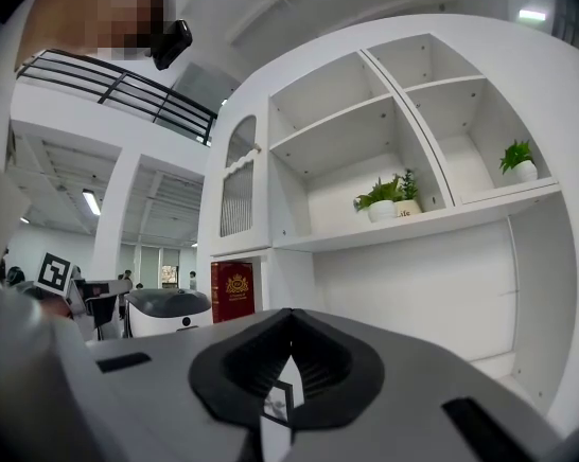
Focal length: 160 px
viewer distance to the surface at (147, 273) (cm)	489
depth reading for the surface at (175, 203) (cm)	276
distance from camera to the surface at (169, 249) (cm)	568
true distance the surface at (214, 109) to the surface at (413, 150) (cm)	473
sensor-to-surface at (273, 264) distance (cm)	40
the surface at (260, 157) depth from viewpoint (cm)	48
deeper of the surface at (214, 109) and the surface at (413, 150)	surface at (214, 109)
